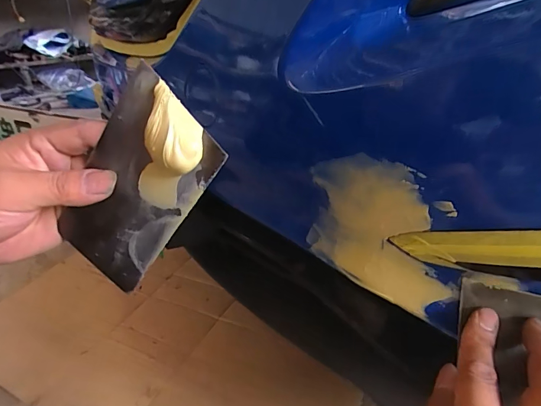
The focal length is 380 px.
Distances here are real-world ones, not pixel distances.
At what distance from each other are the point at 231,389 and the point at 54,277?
23.55 inches

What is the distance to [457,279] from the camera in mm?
252

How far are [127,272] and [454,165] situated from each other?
234 mm

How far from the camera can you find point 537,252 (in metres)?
0.201

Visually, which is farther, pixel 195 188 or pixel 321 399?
pixel 321 399

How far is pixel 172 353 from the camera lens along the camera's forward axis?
0.764m

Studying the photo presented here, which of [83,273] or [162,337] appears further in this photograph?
[83,273]

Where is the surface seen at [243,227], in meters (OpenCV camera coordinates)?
(-0.029, 0.026, 0.401)

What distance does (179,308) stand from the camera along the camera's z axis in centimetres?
87.9

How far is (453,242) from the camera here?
227 mm

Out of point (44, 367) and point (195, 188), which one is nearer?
point (195, 188)

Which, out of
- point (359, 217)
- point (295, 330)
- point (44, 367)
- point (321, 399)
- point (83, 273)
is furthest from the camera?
point (83, 273)

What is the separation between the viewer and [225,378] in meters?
0.702

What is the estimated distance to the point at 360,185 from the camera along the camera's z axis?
24.2cm

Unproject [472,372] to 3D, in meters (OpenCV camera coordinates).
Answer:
(0.117, 0.099, 0.219)

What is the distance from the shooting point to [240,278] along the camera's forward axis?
1.613ft

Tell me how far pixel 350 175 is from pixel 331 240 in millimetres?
62

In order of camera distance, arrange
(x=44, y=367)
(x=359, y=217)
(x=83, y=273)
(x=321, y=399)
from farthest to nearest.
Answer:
(x=83, y=273) > (x=44, y=367) > (x=321, y=399) > (x=359, y=217)

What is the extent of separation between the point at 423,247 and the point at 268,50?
0.362 metres

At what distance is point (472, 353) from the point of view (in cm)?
22.9

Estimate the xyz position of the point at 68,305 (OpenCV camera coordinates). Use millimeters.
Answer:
(-476, 243, 898)

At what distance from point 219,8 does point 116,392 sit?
70.1 cm

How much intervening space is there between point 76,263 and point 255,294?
0.795 meters
